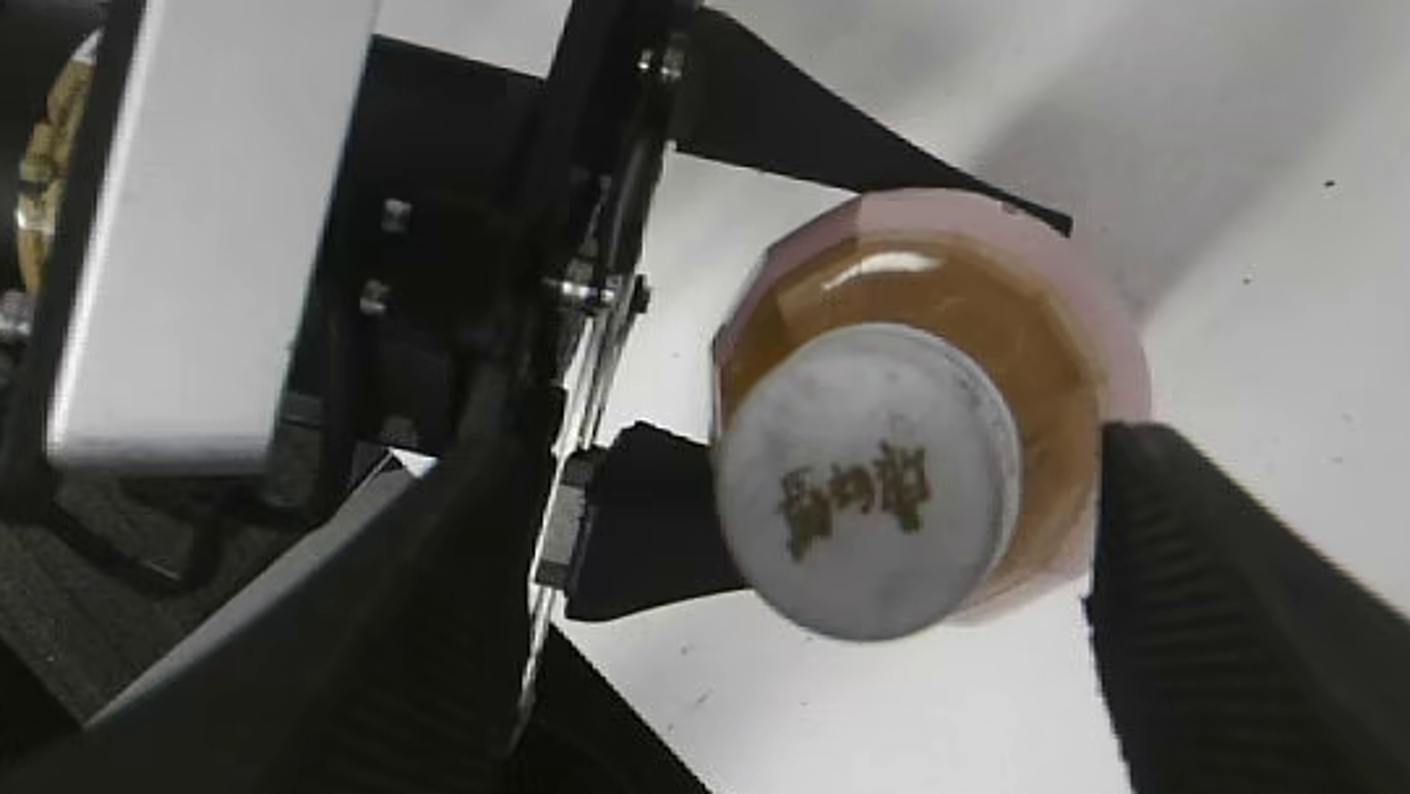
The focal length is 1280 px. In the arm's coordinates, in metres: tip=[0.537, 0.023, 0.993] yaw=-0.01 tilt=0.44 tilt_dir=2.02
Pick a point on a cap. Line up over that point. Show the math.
Cap: at (868, 484)
Where the gripper would land: (830, 505)
Offset right in the picture ≈ 0.004 m
Offset up in the picture ≈ 0.002 m
Picture right, in the arm's axes = (cos(yaw), sin(yaw)) = (cos(-0.01), sin(-0.01)) = (1.000, -0.010)
Picture up, in the arm's axes = (-sin(yaw), cos(yaw)) = (0.010, 1.000)
Move = offset right * picture right + offset up * picture up = 0.004 * (1.000, -0.010) + 0.002 * (0.010, 1.000) = (0.004, 0.002) m
Target = tip + move = (0.537, 0.023) + (0.004, 0.002) = (0.541, 0.025) m
Length of the move = sqrt(0.004^2 + 0.002^2) = 0.004 m
Lined up before the move (within 0.02 m)? 0.004 < 0.02, so yes
